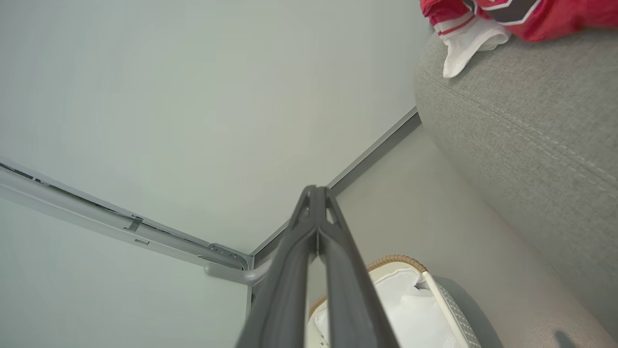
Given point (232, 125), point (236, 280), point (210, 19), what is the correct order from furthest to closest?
point (236, 280) > point (232, 125) > point (210, 19)

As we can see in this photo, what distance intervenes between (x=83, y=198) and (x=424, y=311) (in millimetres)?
923

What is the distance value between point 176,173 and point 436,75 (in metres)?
0.68

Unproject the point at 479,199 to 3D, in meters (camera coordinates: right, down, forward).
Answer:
(0.352, 0.055, 0.478)

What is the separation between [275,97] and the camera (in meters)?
0.59

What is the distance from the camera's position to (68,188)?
0.65 meters

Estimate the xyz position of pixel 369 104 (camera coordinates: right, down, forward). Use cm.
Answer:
(16.5, -18.5, 63.3)

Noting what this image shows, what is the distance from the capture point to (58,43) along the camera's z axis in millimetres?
450

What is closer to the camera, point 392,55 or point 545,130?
point 545,130

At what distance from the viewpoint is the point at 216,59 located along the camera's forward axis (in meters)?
0.53

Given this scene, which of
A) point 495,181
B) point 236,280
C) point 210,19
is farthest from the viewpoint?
point 236,280

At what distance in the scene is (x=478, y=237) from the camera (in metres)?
0.45

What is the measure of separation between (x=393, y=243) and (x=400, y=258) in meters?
0.20

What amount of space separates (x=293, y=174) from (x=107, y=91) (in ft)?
1.65

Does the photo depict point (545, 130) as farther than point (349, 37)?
No

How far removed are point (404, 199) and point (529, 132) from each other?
46.2 cm

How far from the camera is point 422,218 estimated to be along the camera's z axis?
0.56 meters

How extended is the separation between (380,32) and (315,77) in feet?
0.58

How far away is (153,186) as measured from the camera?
69.4cm

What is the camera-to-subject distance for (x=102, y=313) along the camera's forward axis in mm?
504

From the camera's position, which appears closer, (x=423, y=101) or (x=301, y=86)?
(x=423, y=101)

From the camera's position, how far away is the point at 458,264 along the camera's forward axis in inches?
17.78

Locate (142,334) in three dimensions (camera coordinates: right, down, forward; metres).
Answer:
(-0.387, 0.378, 0.532)
